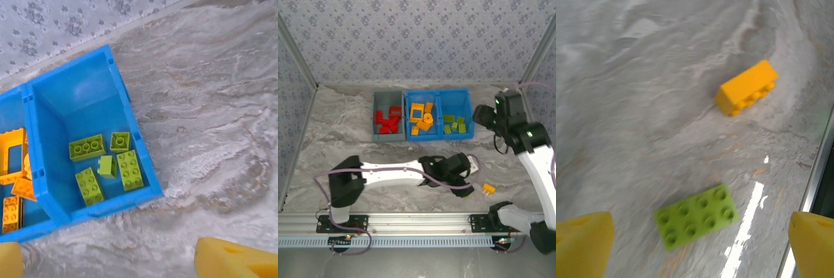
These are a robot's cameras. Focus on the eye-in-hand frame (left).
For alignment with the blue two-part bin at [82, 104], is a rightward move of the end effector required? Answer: No
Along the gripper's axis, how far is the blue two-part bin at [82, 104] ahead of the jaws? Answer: 0.413 metres
